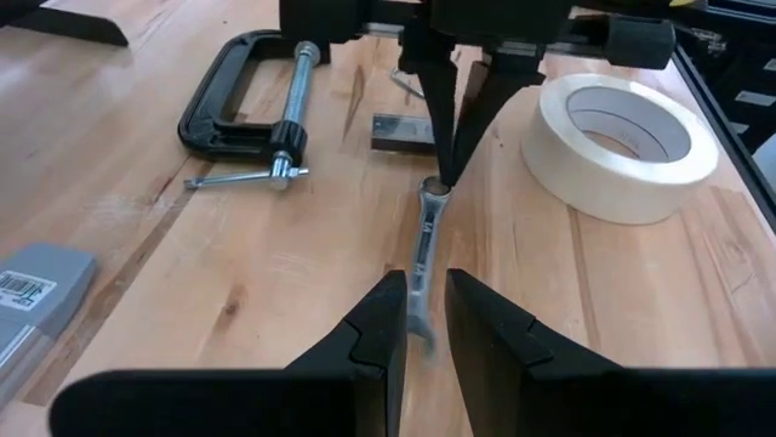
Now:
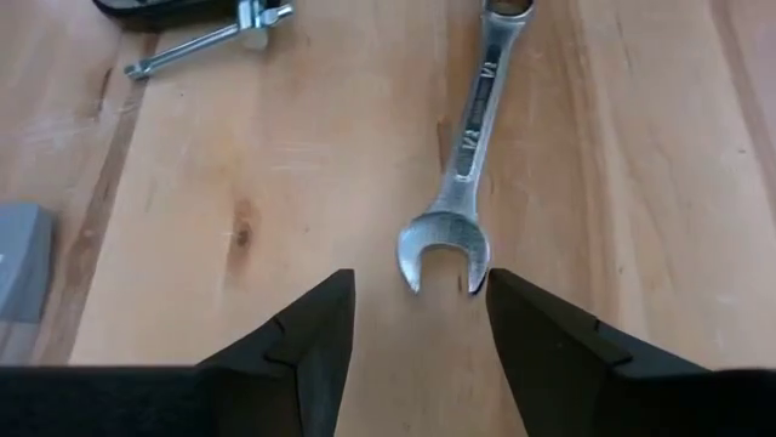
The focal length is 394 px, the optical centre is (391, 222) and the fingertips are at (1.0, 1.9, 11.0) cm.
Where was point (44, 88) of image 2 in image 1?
[121, 179]
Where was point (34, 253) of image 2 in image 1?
[77, 287]
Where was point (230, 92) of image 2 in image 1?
[251, 212]
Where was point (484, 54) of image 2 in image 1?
[424, 217]
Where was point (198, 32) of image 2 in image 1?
[241, 169]
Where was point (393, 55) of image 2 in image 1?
[367, 213]
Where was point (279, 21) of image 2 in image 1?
[298, 176]
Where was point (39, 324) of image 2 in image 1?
[55, 342]
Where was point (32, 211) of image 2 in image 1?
[87, 258]
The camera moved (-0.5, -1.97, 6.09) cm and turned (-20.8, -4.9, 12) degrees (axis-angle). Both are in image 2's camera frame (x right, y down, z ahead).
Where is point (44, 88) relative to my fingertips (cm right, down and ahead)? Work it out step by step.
In image 1: (121, 179)
Lens distortion: small
Corrected for the turn = (121, 179) rotated by (20.8, 4.9, -12) degrees = (130, 88)
Shift in x = 130 - 44 = 86 px
Pixels from centre = 130 - 391 = -261 px
Depth = (focal length × move right - pixels from centre × move ahead) / shift = (394 × (-0.5) - (-261) × 6.09) / 86 = (-197 - (-1589.49)) / 86 = 1392.49 / 86 = 16.2 cm
Right of the camera ≈ -14.5 cm
Down from the camera ≈ -5.6 cm
Offset = (right, down, depth) - fingertips = (-14.5, -5.6, 16.2) - (1.0, 1.9, 11.0) = (-15.5, -7.5, 5.2) cm
Between the fingers? no
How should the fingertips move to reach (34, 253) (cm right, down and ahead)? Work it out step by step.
In image 1: (77, 287)
Lens distortion: small
Corrected for the turn = (77, 287) rotated by (20.8, 4.9, -12) degrees = (138, 200)
Shift in x = 138 - 34 = 104 px
Pixels from centre = 138 - 391 = -253 px
Depth = (focal length × move right - pixels from centre × move ahead) / shift = (394 × (-0.5) - (-253) × 6.09) / 104 = (-197 - (-1540.77)) / 104 = 1343.77 / 104 = 12.9 cm
Right of the camera = (x - centre x) × depth / focal length = (34 - 391) × 12.9 / 394 = -11.7 cm
Down from the camera = (y - centre y) × depth / focal length = (253 - 222) × 12.9 / 394 = 1.0 cm
Offset = (right, down, depth) - fingertips = (-11.7, 1.0, 12.9) - (1.0, 1.9, 11.0) = (-12.7, -0.9, 1.9) cm
Between the fingers? no
